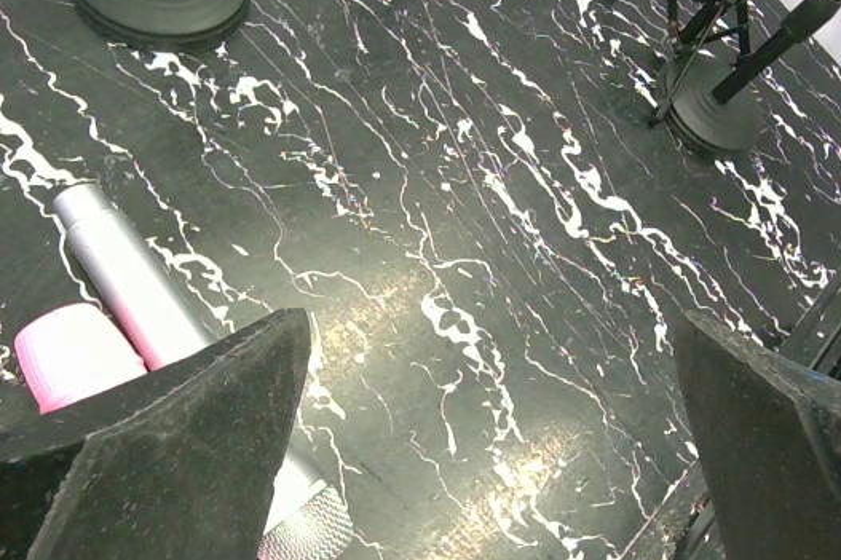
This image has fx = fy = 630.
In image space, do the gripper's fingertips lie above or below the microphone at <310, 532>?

above

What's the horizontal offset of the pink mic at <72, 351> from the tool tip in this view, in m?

0.194 metres to the left

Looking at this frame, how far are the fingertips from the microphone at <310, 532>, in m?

roughly 0.196 metres

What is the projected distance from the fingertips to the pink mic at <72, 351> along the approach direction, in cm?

roughly 6.4 centimetres

